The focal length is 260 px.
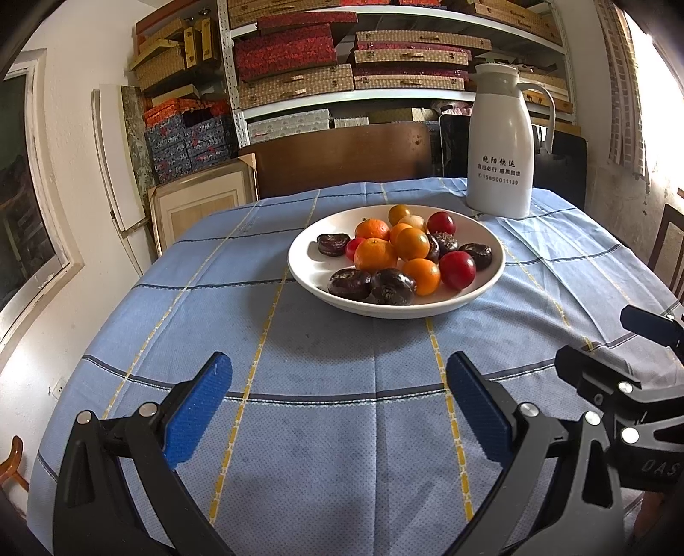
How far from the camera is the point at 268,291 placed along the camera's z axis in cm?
30.8

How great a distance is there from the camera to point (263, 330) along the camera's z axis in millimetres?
252

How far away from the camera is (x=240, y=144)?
3.545 feet

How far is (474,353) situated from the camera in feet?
0.633

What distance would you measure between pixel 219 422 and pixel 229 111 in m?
1.368

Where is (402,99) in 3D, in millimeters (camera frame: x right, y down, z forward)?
(311, -891, 1031)

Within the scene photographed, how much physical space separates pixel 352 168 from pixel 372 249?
979 millimetres

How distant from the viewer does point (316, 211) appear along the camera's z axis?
0.522 metres

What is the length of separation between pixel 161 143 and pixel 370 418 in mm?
1610

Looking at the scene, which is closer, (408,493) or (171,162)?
(408,493)

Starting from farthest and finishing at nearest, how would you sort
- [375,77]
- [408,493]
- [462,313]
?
[375,77]
[462,313]
[408,493]

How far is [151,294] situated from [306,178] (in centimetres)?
95.3

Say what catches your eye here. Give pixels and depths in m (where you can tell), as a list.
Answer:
- tall white thermos jug (500, 146): 0.345 m
- white plate (308, 274)

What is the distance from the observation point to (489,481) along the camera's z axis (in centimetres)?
10.6

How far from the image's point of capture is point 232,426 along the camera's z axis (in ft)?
0.544

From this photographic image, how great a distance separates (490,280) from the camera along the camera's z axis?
219 mm

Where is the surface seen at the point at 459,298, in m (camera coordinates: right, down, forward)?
(0.098, 0.013, 0.197)

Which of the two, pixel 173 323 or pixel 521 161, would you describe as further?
pixel 521 161
